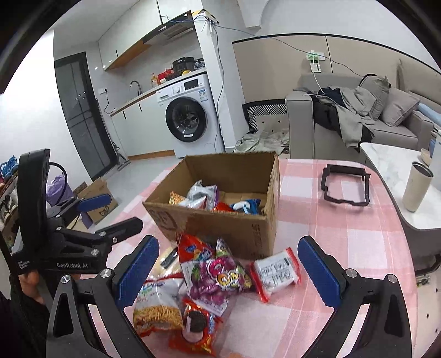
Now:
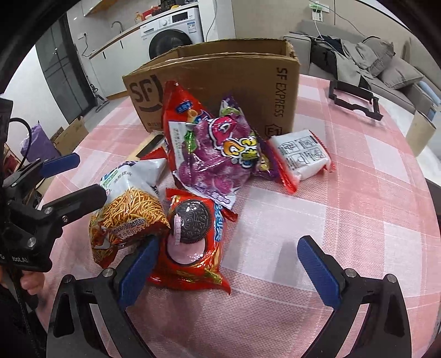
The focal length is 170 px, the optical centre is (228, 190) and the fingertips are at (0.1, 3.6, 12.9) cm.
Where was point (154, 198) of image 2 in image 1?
[175, 310]
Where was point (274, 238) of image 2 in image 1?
[249, 330]
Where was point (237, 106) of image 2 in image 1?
[227, 247]
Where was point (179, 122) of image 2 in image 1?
[188, 261]
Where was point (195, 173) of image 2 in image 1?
[200, 294]
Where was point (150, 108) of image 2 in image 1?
[166, 227]
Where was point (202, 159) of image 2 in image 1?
[204, 285]
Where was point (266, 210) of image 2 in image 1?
[246, 313]
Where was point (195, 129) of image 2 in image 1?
[199, 266]
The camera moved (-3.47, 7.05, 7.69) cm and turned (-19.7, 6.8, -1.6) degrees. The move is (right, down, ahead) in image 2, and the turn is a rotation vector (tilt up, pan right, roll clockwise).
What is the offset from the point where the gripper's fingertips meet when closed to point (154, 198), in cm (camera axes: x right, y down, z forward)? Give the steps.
Match in image 1: (175, 310)
Lens distortion: too large to triangulate
Depth: about 11.1 cm
Right of the camera: about -5.2 cm
Down from the camera: about 0.6 cm
Offset = (right, down, depth) - fingertips = (-5.2, 0.6, 11.1) - (0.1, 3.6, 12.9) = (-5.3, -3.0, -1.8) cm
Between the fingers? no
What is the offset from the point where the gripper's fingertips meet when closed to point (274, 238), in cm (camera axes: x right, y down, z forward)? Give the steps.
Match in image 1: (249, 330)
Lens distortion: large, but it mostly cancels out here
With the camera's turn undone = (249, 330) rotated by (19.7, -6.8, 1.6) degrees = (224, 251)
Disparity in x = 224 - 274 = -50 px
Pixels from centre = 224 - 228 = -4 px
Depth = (focal length * move right - pixels from centre * move ahead) / disparity = (170 * (-3.47) - (-4) * 7.69) / (-50) = (-589.9 - (-30.76)) / (-50) = -559.14 / (-50) = 11.2 cm
Right of the camera: about 3.2 cm
Down from the camera: about 3.3 cm
Offset = (right, down, depth) - fingertips = (3.2, 3.3, 11.2) - (0.1, 3.6, 12.9) = (3.1, -0.3, -1.7) cm
Between the fingers? maybe
